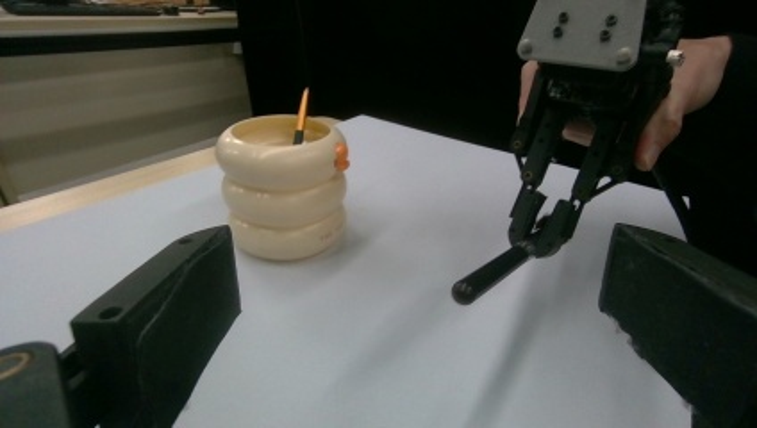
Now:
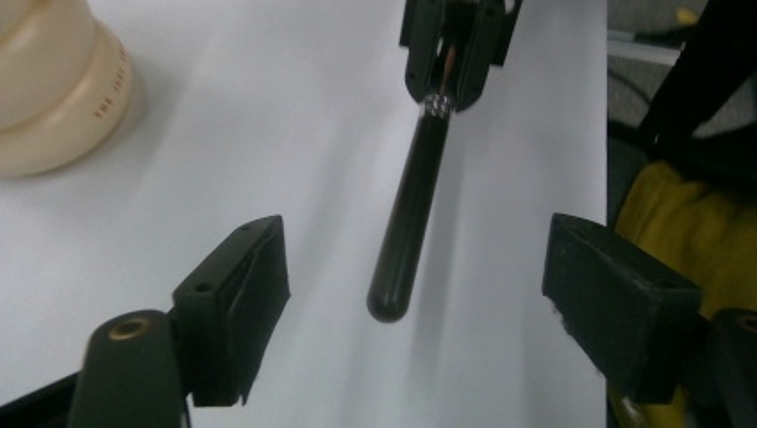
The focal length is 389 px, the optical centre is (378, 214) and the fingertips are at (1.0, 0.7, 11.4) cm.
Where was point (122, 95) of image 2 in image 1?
[336, 235]
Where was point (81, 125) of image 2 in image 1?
[308, 242]
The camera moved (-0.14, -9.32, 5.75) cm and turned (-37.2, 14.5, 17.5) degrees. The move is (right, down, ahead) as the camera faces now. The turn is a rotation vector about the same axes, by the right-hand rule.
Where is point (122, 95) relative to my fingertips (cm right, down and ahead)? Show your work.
In image 1: (336, 235)
Lens distortion: small
Corrected for the turn = (336, 235) rotated by (37.2, -14.5, -17.5) degrees = (174, -19)
Disparity in y = -19 - 95 = -114 px
Pixels from centre = -19 - 214 = -233 px
Depth = (focal length × move down - pixels from centre × move ahead) / disparity = (389 × (-9.32) - (-233) × 5.75) / (-114) = (-3625.48 - (-1339.75)) / (-114) = -2285.73 / (-114) = 20.1 cm
Right of the camera ≈ -13.4 cm
Down from the camera ≈ -6.2 cm
Offset = (right, down, depth) - fingertips = (-13.4, -6.2, 20.1) - (1.0, 0.7, 11.4) = (-14.4, -6.9, 8.7) cm
Would closing now pinch that exact spot? no
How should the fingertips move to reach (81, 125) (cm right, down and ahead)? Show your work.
In image 1: (308, 242)
Lens distortion: small
Corrected for the turn = (308, 242) rotated by (37.2, -14.5, -17.5) degrees = (143, 0)
Disparity in y = 0 - 125 = -125 px
Pixels from centre = 0 - 214 = -214 px
Depth = (focal length × move down - pixels from centre × move ahead) / disparity = (389 × (-9.32) - (-214) × 5.75) / (-125) = (-3625.48 - (-1230.5)) / (-125) = -2394.98 / (-125) = 19.2 cm
Right of the camera ≈ -14.9 cm
Down from the camera ≈ -4.4 cm
Offset = (right, down, depth) - fingertips = (-14.9, -4.4, 19.2) - (1.0, 0.7, 11.4) = (-15.9, -5.1, 7.8) cm
Would closing now pinch that exact spot? no
